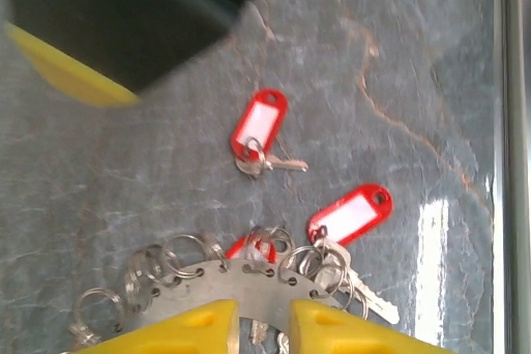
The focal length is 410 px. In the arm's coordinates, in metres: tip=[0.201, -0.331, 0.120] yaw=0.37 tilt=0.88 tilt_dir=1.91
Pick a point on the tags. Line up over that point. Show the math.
Tags: pixel (259, 126)
Spot straight below the gripper: (258, 335)
Error right in the image ≈ 0.001 m
Error up in the image ≈ 0.109 m
Image right, in the arm's axes = (cos(yaw), sin(yaw)) = (cos(0.37), sin(0.37)) = (0.932, 0.362)
Image up, in the arm's axes = (-sin(yaw), cos(yaw)) = (-0.362, 0.932)
Move = error right * image right + error up * image up = 0.001 * (0.932, 0.362) + 0.109 * (-0.362, 0.932) = (-0.039, 0.102) m
Goal = tip + move = (0.201, -0.331) + (-0.039, 0.102) = (0.162, -0.229) m
Length of the move = sqrt((-0.039)^2 + 0.102^2) = 0.109 m
Lined up before moving (within 0.02 m)? 0.109 >= 0.02, so no
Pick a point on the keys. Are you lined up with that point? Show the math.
Keys: pixel (290, 165)
Spot straight below the gripper: (258, 335)
Error right in the image ≈ 0.018 m
Error up in the image ≈ 0.087 m
Image right, in the arm's axes = (cos(yaw), sin(yaw)) = (cos(0.37), sin(0.37)) = (0.932, 0.362)
Image up, in the arm's axes = (-sin(yaw), cos(yaw)) = (-0.362, 0.932)
Move = error right * image right + error up * image up = 0.018 * (0.932, 0.362) + 0.087 * (-0.362, 0.932) = (-0.015, 0.088) m
Goal = tip + move = (0.201, -0.331) + (-0.015, 0.088) = (0.186, -0.243) m
Length of the move = sqrt((-0.015)^2 + 0.088^2) = 0.089 m
Lined up (within 0.02 m)? 0.089 >= 0.02, so no
